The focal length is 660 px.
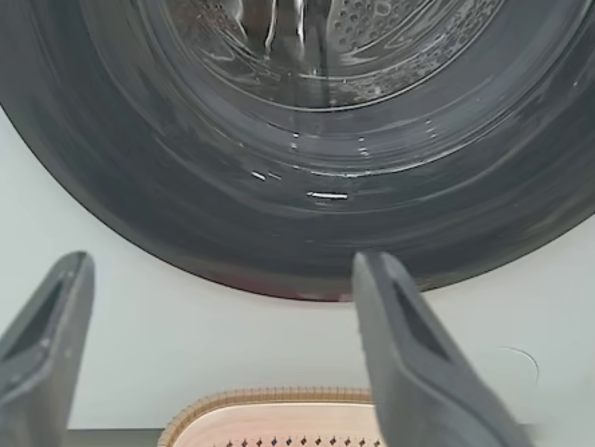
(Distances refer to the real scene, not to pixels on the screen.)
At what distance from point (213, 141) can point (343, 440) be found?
276mm

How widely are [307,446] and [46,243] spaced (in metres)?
0.271

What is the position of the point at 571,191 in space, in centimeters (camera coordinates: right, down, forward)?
(19.3, -2.2, 48.9)

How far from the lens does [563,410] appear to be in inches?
26.97

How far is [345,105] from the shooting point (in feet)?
1.604

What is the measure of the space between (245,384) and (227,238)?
0.187 metres

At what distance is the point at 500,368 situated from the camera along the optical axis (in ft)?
2.058

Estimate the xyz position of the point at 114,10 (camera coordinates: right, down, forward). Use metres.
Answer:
(-0.110, -0.129, 0.391)

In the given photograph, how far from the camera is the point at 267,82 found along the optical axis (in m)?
0.467

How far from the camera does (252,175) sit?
46.1 cm

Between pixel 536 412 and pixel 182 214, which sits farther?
pixel 536 412

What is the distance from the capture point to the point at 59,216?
468 millimetres

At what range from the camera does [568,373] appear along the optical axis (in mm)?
653

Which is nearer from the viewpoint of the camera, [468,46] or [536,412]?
[468,46]

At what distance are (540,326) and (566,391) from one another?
4.14 inches

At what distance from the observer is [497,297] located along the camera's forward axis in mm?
576
